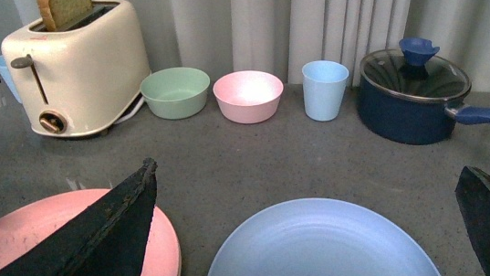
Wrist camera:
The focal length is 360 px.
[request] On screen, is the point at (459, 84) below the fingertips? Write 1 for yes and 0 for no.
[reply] 0
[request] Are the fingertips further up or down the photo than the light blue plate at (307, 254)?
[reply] up
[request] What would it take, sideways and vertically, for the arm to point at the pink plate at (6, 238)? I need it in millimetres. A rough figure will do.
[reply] left by 289 millimetres and down by 250 millimetres
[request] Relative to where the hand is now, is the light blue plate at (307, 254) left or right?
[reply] right
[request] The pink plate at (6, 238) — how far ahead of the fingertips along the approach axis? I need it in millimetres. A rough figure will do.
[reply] 174 millimetres
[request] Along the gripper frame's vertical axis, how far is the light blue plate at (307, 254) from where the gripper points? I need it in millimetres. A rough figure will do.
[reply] down by 269 millimetres
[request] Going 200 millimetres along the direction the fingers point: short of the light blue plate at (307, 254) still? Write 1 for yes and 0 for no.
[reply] 0
